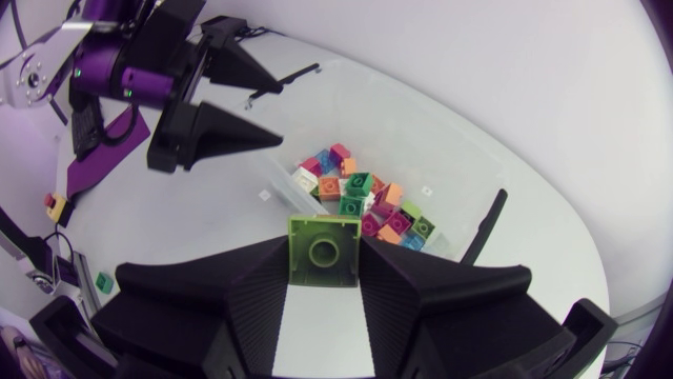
1. Let me know the depth of the lime green brick near (323, 250). Measure in cm.
10.0 cm
2. Tell me the distance from the viewpoint to the surface at (429, 164). Measure in cm.
29.1 cm
3. Estimate the camera's range to the surface at (383, 28). Measure in cm.
52.0 cm
4. What distance is the surface at (318, 313) from the camera at, in cm?
29.0 cm
